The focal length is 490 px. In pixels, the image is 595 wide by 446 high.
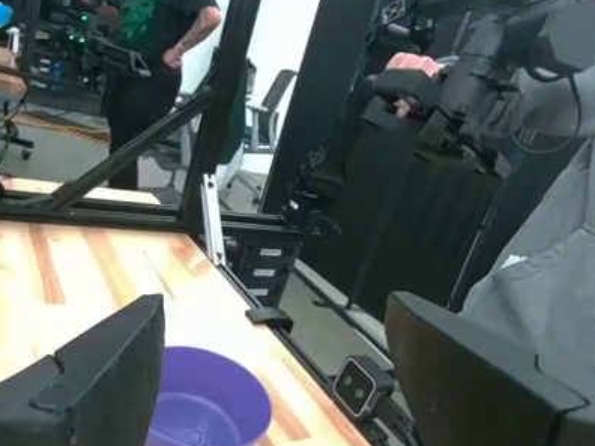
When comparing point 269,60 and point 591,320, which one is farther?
point 269,60

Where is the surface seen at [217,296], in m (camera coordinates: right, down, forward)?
(-0.111, 0.101, 0.657)

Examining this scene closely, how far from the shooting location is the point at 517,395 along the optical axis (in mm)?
69

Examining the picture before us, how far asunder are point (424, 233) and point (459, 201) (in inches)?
9.86

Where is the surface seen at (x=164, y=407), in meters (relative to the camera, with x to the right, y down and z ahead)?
(-0.118, 0.164, 0.415)

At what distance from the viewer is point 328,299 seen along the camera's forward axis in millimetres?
3040

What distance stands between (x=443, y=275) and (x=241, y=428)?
228.4cm

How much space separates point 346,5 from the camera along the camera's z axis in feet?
10.44

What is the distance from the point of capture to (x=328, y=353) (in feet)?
7.92

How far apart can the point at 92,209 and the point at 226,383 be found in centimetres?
45.2

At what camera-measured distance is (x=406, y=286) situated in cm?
272.3

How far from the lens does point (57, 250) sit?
62.4 cm

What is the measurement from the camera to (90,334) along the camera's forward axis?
0.08m

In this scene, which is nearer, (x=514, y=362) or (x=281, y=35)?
(x=514, y=362)

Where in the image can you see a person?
(157,33)

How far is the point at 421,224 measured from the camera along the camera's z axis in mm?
2666

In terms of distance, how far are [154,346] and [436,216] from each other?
8.604ft
